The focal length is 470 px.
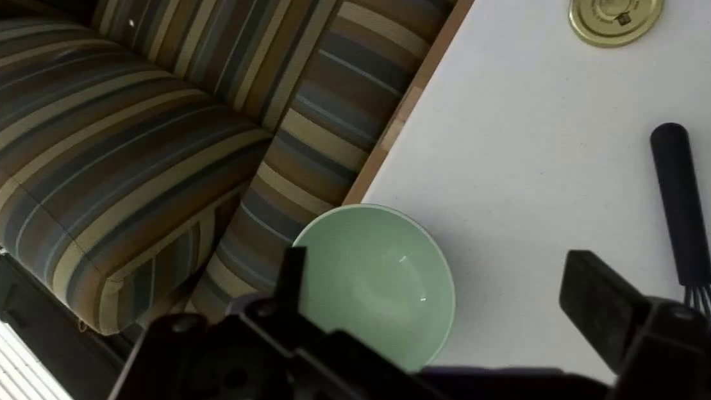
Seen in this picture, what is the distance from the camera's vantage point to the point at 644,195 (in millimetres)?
373

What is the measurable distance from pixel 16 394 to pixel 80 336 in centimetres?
19.0

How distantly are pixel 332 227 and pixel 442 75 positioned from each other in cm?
16.8

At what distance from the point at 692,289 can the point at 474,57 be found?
0.248m

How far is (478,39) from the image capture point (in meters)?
0.413

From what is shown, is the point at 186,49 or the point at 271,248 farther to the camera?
the point at 186,49

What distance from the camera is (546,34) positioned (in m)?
0.393

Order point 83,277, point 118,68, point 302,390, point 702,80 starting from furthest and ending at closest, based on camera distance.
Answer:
point 118,68
point 83,277
point 702,80
point 302,390

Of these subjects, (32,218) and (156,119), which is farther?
(156,119)

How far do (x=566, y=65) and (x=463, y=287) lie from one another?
20.6 cm

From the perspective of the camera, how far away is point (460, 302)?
0.423 metres

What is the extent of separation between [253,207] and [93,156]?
21.0 cm

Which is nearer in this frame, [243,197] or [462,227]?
[462,227]

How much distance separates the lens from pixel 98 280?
1.591 feet

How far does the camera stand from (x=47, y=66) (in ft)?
2.224

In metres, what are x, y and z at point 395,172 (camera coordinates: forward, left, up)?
(0.440, -0.037, 0.025)

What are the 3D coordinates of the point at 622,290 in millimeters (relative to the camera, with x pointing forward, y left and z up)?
(129, -73, -25)

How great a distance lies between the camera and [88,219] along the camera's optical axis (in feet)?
1.719

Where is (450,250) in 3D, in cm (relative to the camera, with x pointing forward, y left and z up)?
(42.5, -8.6, -4.6)

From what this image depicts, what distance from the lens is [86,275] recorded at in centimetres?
49.0

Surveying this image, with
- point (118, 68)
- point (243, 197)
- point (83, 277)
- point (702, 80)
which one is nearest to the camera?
point (702, 80)

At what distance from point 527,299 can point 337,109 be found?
27.0cm

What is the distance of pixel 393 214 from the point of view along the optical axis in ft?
1.287
